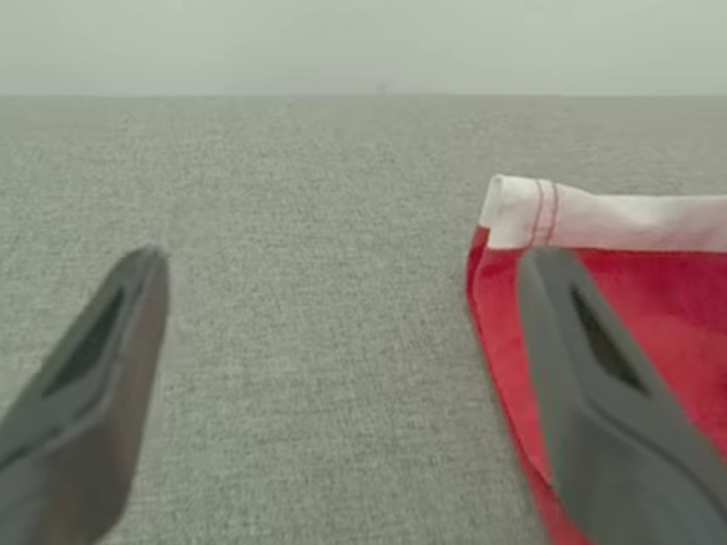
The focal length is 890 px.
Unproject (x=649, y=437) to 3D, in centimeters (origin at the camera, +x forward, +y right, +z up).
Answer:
(8.0, 2.5, -1.4)

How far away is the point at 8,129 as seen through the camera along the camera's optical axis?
32.7 centimetres

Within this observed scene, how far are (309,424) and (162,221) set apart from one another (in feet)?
0.318

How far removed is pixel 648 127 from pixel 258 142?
173mm

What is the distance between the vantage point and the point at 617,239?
24.7 centimetres

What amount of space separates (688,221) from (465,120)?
14.7cm

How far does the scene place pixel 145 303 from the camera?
9.6cm

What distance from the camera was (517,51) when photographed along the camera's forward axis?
1.851ft

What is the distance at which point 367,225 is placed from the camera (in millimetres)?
289

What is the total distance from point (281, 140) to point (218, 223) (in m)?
0.069

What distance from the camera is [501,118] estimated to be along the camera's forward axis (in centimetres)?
38.1

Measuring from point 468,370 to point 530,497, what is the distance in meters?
0.040

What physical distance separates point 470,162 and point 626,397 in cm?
26.1

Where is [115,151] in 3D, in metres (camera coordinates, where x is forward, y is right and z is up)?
(0.316, -0.090, 0.044)

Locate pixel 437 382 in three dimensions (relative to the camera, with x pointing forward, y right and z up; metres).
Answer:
(0.230, 0.019, -0.028)

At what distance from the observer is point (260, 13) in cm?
51.4

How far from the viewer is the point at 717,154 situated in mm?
364

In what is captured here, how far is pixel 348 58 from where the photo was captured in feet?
1.782

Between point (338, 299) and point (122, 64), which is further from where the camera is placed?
point (122, 64)
